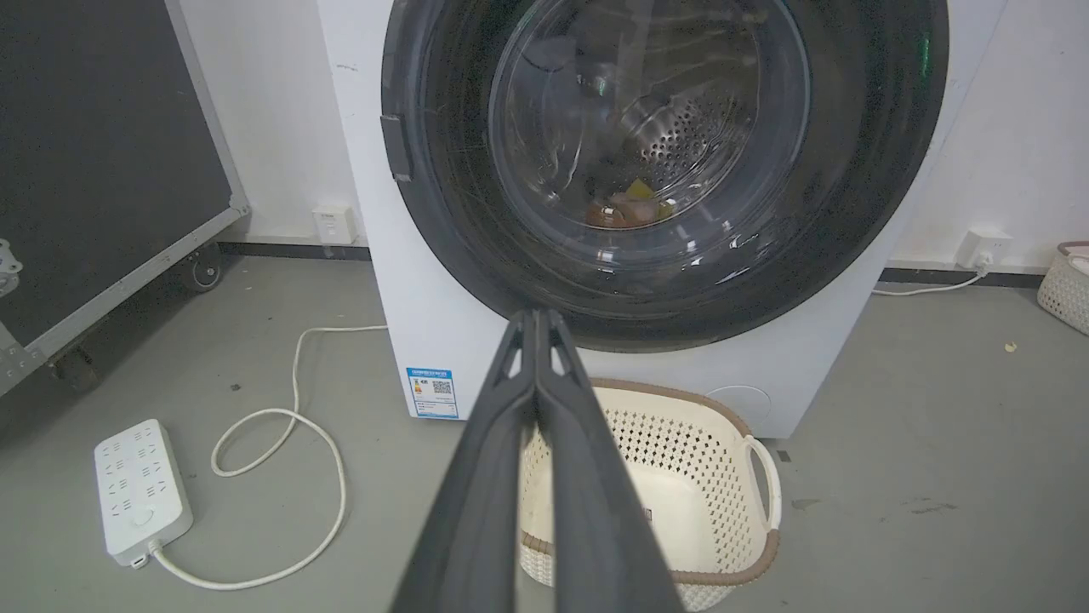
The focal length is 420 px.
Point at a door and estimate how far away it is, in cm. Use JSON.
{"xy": [867, 170], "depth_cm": 37.0}
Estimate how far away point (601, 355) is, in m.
0.571
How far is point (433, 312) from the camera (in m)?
0.551
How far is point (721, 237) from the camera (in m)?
0.464
